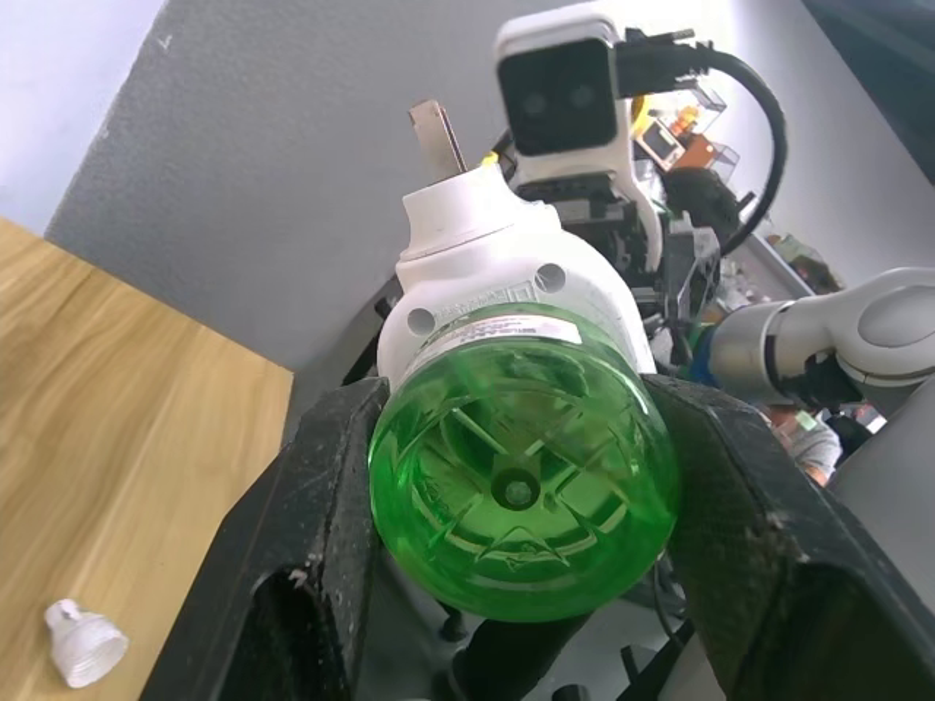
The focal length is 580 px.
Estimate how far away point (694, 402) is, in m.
0.079
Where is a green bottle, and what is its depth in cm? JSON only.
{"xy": [519, 484], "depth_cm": 8.3}
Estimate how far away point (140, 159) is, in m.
0.662
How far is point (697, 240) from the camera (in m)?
0.237
